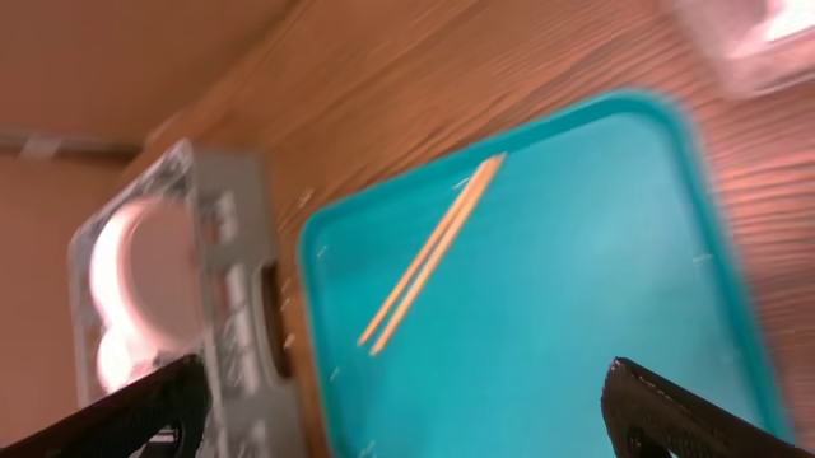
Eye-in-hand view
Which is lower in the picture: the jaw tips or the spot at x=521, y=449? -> the spot at x=521, y=449
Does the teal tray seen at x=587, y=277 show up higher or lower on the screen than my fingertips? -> higher
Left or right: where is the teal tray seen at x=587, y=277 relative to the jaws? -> right
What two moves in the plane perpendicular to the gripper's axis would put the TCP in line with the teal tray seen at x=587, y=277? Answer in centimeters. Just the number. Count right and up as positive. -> (14.2, -9.9)
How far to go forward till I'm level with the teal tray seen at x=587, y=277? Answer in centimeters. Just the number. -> 20.6
